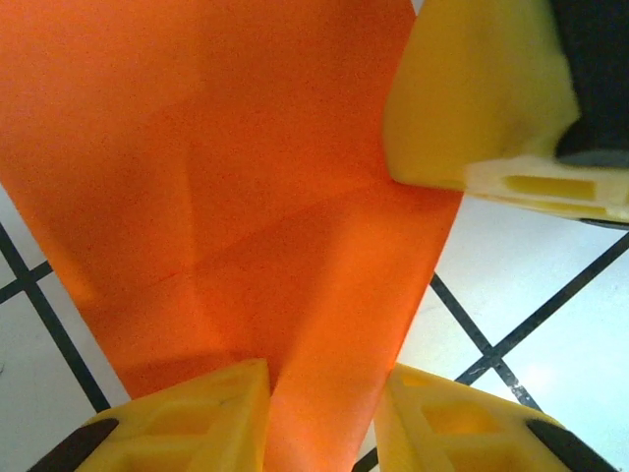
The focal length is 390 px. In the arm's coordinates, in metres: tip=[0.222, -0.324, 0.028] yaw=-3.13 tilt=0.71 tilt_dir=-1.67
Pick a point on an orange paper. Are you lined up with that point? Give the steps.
Orange paper: at (193, 172)
Where the gripper would land if it went straight down: (315, 376)
Gap right in the image ≈ -0.035 m
Gap up in the image ≈ 0.056 m
Image right, in the arm's axes = (cos(yaw), sin(yaw)) = (cos(-3.13), sin(-3.13)) = (-1.000, -0.012)
Image up, in the arm's axes = (-sin(yaw), cos(yaw)) = (0.012, -1.000)
Move = gap right · image right + gap up · image up = -0.035 · (-1.000, -0.012) + 0.056 · (0.012, -1.000) = (0.036, -0.056) m
Target = tip + move = (0.222, -0.324) + (0.036, -0.056) = (0.258, -0.380) m
Distance to move = √(0.036² + (-0.056)²) = 0.067 m
Lined up (within 0.02 m)? 0.067 ≥ 0.02, so no
